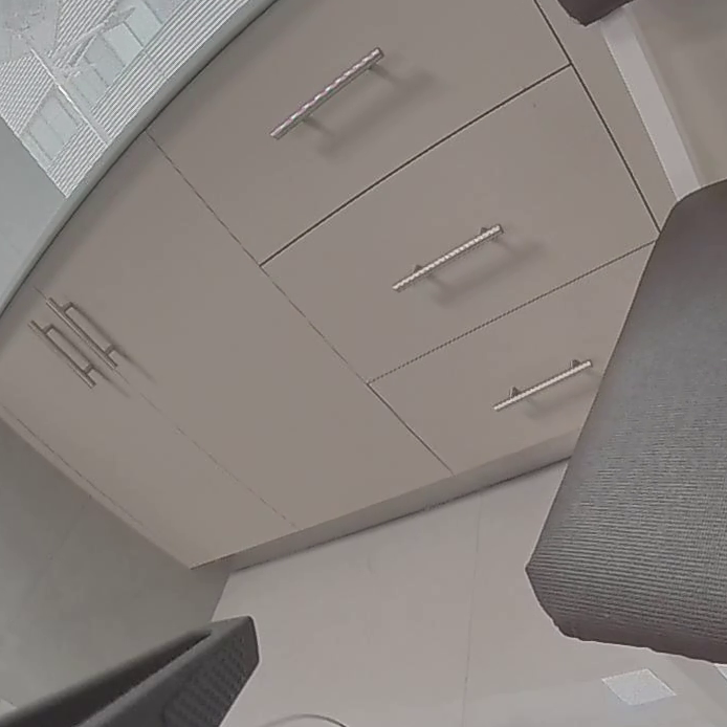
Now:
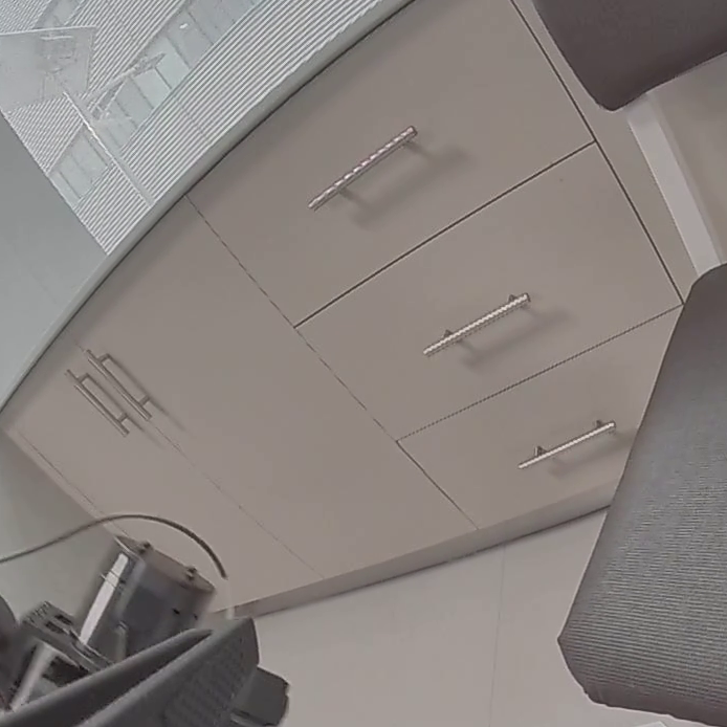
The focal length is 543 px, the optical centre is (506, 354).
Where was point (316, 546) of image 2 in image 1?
[290, 496]
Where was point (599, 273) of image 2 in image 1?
[575, 204]
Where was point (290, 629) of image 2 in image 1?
[266, 582]
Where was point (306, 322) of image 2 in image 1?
[271, 260]
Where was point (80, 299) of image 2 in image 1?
[41, 246]
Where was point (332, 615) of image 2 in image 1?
[309, 567]
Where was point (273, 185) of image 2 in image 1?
[235, 116]
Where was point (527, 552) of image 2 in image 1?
[504, 498]
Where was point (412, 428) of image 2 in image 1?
[383, 370]
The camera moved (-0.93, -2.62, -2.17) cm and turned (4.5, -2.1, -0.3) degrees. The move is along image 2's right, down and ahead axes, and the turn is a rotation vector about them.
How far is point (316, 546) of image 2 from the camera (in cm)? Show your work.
In image 1: (290, 496)
Lens distortion: too large to triangulate
Depth ≈ 95.1 cm
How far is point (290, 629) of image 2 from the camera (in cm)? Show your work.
In image 1: (266, 582)
Lens distortion: too large to triangulate
Depth ≈ 112.4 cm
